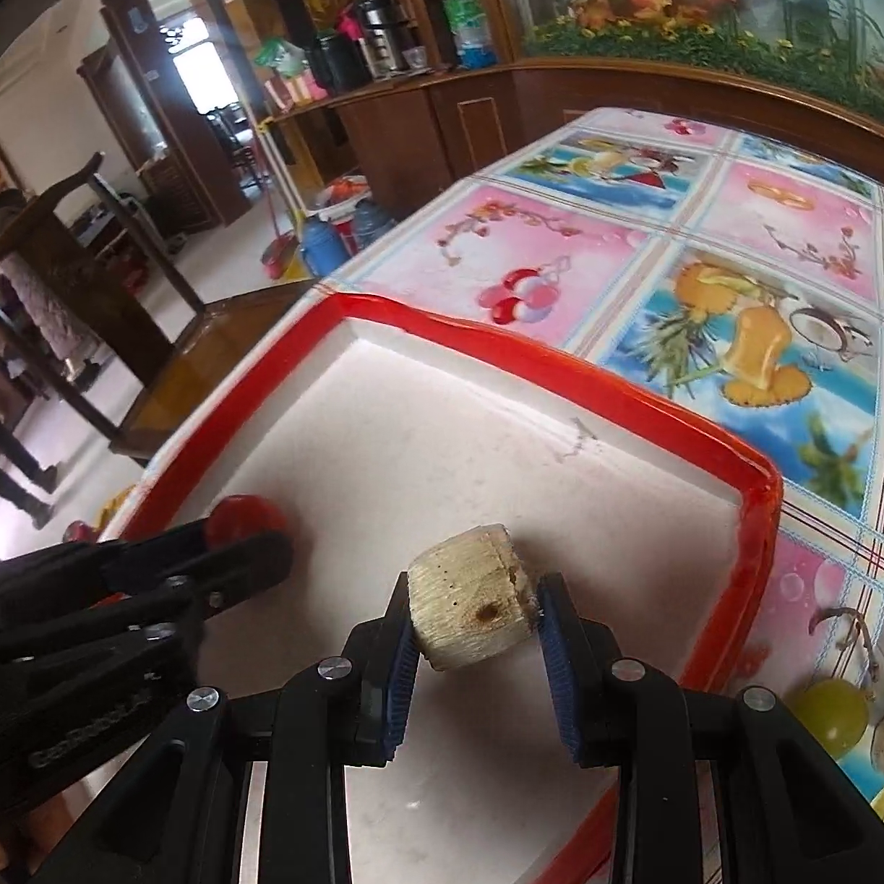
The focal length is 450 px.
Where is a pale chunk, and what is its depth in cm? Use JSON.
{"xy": [469, 598], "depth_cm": 9.7}
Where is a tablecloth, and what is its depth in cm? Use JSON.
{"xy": [804, 226], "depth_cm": 19.9}
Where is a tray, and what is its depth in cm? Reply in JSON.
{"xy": [754, 493], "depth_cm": 11.2}
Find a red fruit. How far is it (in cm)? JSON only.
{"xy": [240, 514], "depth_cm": 13.4}
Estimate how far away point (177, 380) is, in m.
0.718
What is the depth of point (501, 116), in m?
0.944
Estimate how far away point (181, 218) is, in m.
2.563
